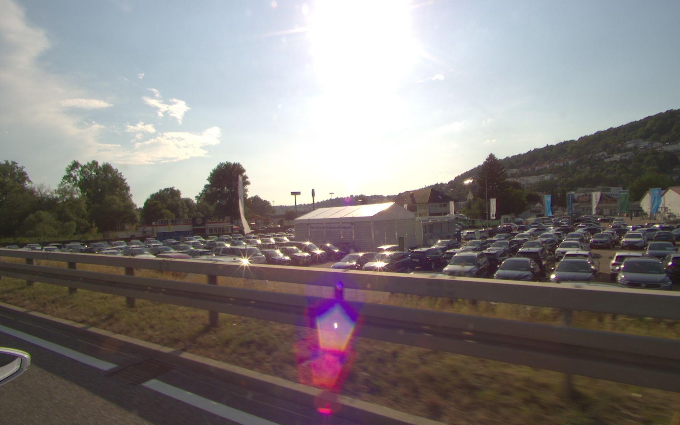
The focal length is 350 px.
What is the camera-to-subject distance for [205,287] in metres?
7.00

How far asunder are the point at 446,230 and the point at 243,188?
124ft

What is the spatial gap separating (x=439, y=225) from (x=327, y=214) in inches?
725

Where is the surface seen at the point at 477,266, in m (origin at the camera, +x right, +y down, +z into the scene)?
(7.48, 2.84, 19.05)

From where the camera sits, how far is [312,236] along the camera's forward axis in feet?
139

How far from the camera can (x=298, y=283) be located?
22.4 m

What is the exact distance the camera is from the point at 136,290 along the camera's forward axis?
5.07 m

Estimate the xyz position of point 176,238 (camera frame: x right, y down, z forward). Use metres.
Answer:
(-28.05, 4.37, 60.18)

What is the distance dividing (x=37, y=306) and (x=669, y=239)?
50709 millimetres

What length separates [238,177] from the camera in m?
23.8

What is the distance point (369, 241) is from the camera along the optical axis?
37.4 metres

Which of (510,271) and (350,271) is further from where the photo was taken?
(350,271)

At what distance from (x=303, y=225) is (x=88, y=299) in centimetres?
3693

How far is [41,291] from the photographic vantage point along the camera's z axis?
728cm

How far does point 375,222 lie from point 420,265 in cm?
1259

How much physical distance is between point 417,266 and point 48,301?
2215cm

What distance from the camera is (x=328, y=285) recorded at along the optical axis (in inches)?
834

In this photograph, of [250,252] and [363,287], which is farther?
[250,252]

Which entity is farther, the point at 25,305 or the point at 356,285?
the point at 356,285

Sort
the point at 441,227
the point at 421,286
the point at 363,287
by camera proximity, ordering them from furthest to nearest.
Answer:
1. the point at 441,227
2. the point at 363,287
3. the point at 421,286

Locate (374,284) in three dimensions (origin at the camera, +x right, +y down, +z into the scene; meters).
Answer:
(2.08, 4.21, 21.11)

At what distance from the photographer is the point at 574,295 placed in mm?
10662

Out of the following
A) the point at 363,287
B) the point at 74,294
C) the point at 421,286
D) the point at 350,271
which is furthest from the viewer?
the point at 350,271
